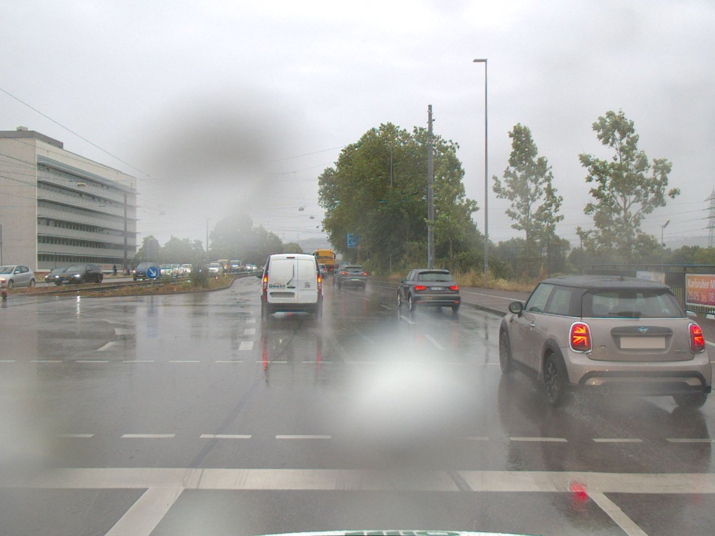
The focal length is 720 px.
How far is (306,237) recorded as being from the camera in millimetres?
19829

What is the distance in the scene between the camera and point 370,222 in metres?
64.8

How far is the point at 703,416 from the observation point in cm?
741

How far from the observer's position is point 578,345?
7518mm

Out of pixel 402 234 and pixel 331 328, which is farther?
pixel 402 234

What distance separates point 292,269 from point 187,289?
1817 centimetres

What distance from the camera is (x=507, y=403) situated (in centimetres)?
828

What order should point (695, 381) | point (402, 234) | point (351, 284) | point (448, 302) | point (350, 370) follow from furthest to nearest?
point (402, 234) > point (351, 284) > point (448, 302) > point (350, 370) > point (695, 381)

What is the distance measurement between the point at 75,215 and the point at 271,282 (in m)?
17.4

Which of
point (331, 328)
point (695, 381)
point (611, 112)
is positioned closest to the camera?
point (695, 381)

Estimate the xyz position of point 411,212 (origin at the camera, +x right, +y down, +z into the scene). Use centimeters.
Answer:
(484, -472, 6440)

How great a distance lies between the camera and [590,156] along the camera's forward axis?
26489 mm

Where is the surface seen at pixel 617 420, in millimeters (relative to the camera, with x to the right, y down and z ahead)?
(2561, 1430, 7092)

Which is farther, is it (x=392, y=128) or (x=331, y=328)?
(x=392, y=128)

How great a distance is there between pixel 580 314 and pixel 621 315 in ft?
1.31

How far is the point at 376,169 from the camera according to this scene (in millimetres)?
67391

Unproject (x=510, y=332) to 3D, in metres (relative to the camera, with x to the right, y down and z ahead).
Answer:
(2.20, 0.88, 10.37)

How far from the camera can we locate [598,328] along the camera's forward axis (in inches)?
293

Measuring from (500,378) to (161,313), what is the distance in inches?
1058

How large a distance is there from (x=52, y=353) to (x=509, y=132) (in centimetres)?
2936

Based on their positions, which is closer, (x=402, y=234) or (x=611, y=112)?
(x=611, y=112)

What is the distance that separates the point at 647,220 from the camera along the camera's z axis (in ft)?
85.7

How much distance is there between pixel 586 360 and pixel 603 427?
657mm
